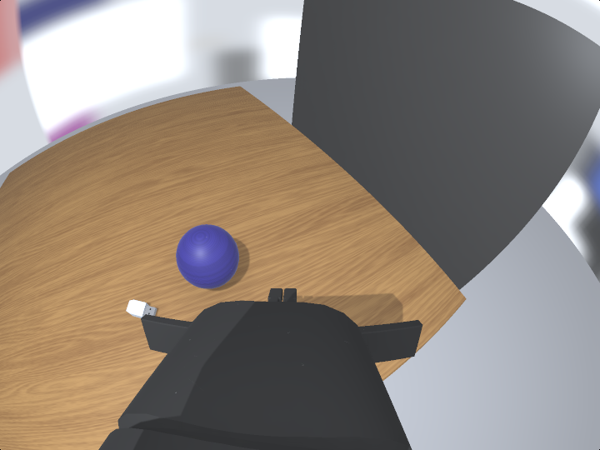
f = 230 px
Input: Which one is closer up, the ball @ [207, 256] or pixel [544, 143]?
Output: ball @ [207, 256]
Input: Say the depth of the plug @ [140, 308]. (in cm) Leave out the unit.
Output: 19.7
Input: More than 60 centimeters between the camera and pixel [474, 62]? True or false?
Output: False.
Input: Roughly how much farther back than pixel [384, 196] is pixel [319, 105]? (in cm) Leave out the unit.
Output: 11.3
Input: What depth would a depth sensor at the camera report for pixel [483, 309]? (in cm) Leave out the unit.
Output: 120.3
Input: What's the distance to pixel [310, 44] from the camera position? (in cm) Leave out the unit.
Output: 67.2
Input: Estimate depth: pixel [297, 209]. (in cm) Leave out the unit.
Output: 33.1
